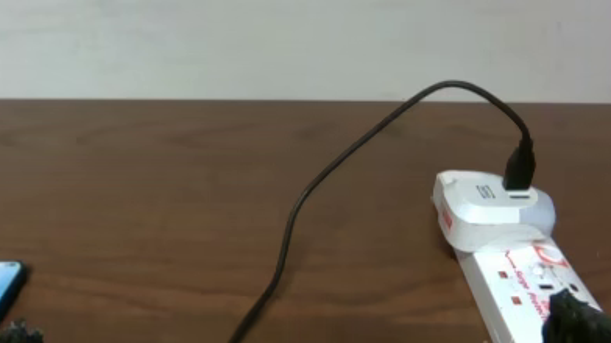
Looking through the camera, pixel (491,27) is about 58.3 cm away.
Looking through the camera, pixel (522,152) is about 34.5 cm away.
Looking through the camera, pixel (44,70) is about 60.0 cm away.
